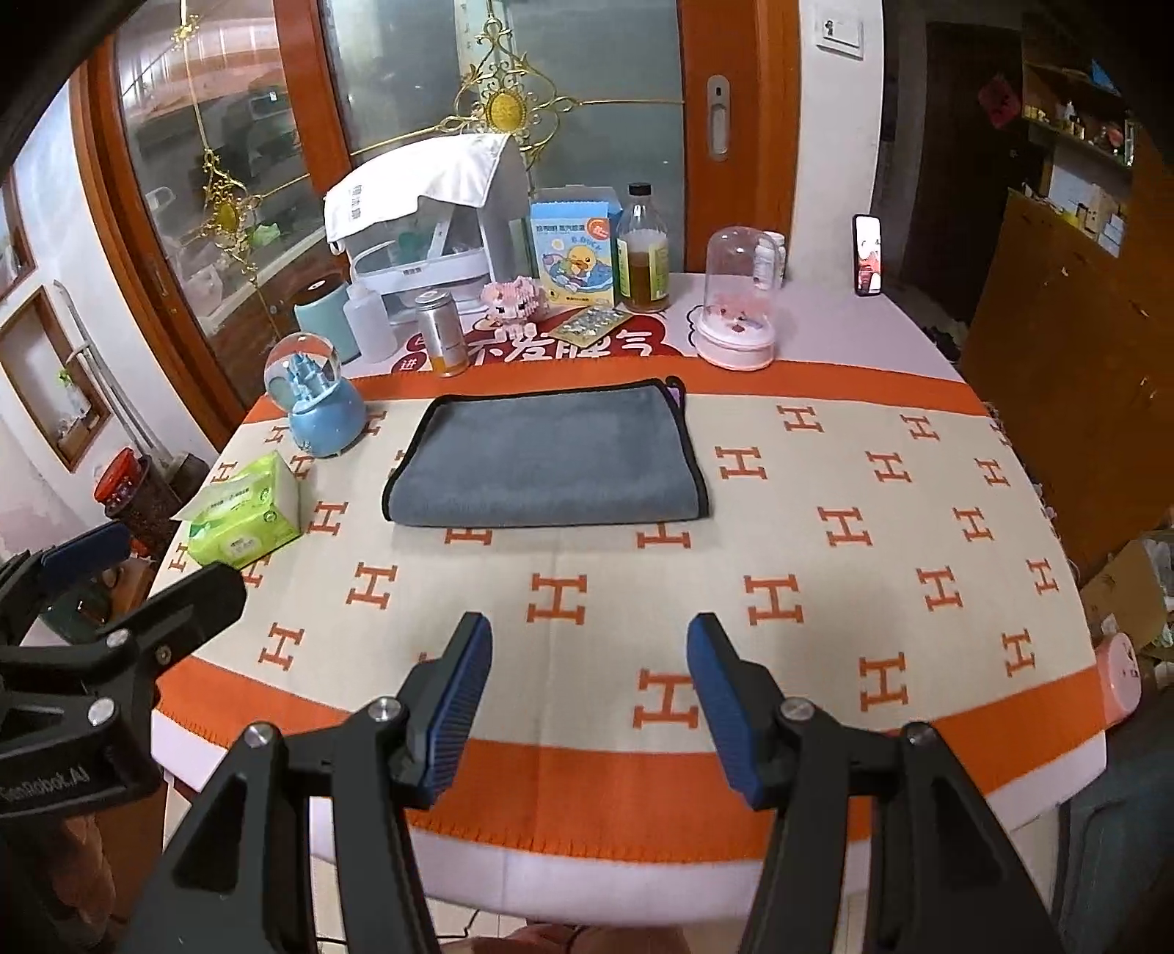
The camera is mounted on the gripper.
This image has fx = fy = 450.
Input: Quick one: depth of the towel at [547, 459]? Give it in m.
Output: 0.431 meters
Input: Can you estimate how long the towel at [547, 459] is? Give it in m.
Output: 0.298 meters
